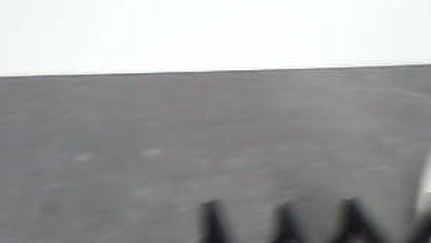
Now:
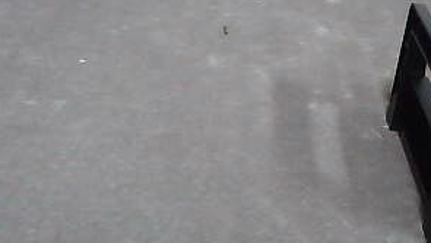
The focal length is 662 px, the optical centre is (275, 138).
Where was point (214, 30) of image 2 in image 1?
[37, 209]
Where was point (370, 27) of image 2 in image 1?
[185, 181]
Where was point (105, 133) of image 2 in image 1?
out of view
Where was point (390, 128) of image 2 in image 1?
out of view
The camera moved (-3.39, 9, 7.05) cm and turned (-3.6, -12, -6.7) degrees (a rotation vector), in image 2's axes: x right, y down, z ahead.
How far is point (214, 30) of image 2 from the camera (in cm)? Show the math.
In image 1: (37, 209)
Lens distortion: small
Corrected for the turn = (37, 209) rotated by (3.6, 12, 6.7) degrees = (181, 146)
Disparity in y = 146 − 30 = 116 px
Pixels from centre = 146 − 138 = 8 px
Depth = (focal length × move down − pixels from centre × move ahead) / disparity = (662 × 9 − 8 × 7.05) / 116 = (5958 − 56.4) / 116 = 5901.6 / 116 = 50.9 cm
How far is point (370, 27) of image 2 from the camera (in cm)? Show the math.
In image 1: (185, 181)
Lens distortion: small
Corrected for the turn = (185, 181) rotated by (3.6, 12, 6.7) degrees = (322, 137)
Disparity in y = 137 − 27 = 110 px
Pixels from centre = 137 − 138 = -1 px
Depth = (focal length × move down − pixels from centre × move ahead) / disparity = (662 × 9 − (-1) × 7.05) / 110 = (5958 − (-7.05)) / 110 = 5965.05 / 110 = 54.2 cm
